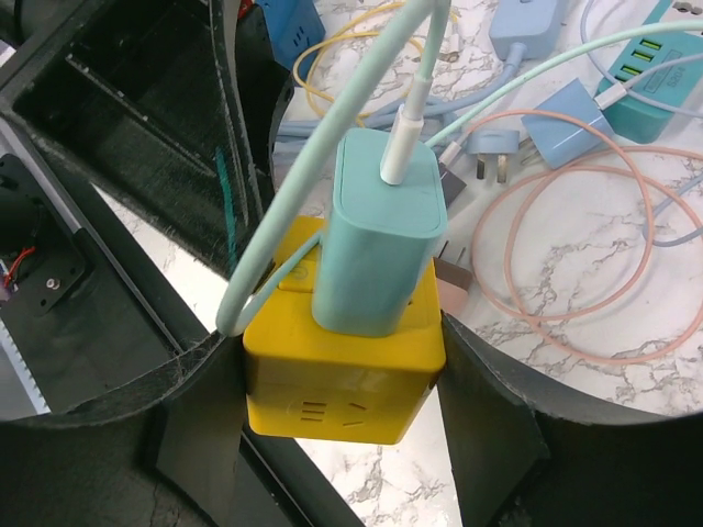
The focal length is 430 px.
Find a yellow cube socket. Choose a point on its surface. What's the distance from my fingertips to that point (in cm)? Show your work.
Where the fingertips would meet: pixel (344, 324), depth ≈ 14.9 cm
Yellow cube socket: pixel (319, 383), depth ≈ 12.5 cm
Forward = object depth − fingertip depth = 12.5 − 14.9 = -2.4 cm
Right of the fingertips ≈ -0.7 cm
Down from the fingertips ≈ 1.4 cm
Total distance = √(forward² + right² + down²) = √((-2.4)² + (-0.7)² + 1.4²) = 2.9 cm
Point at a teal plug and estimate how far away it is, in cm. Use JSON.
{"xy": [385, 230], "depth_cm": 9.1}
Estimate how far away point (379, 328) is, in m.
0.12
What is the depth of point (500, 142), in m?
0.29
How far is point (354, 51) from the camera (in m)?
0.38
